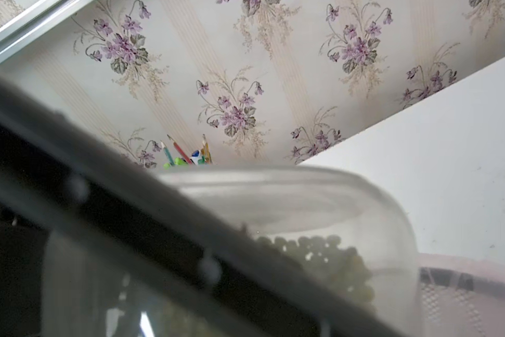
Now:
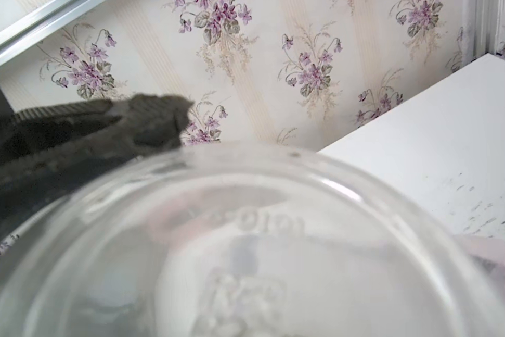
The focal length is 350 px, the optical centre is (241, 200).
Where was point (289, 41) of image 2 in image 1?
[334, 12]
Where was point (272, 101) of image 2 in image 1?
[312, 78]
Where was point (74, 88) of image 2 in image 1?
[107, 62]
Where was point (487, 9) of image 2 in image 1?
out of view
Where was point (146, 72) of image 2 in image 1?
[180, 46]
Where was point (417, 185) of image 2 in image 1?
[468, 176]
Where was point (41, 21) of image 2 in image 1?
out of view
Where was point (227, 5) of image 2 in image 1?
out of view
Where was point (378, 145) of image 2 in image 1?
[426, 129]
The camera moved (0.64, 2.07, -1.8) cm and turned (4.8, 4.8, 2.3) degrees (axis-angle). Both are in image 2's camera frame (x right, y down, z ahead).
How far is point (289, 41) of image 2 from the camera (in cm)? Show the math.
Match in image 1: (334, 12)
Lens distortion: small, but non-square pixels can throw off triangulation
Depth ≈ 59.8 cm
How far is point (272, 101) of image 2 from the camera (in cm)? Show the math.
Match in image 1: (312, 78)
Lens distortion: small, but non-square pixels can throw off triangulation
Depth ≈ 65.4 cm
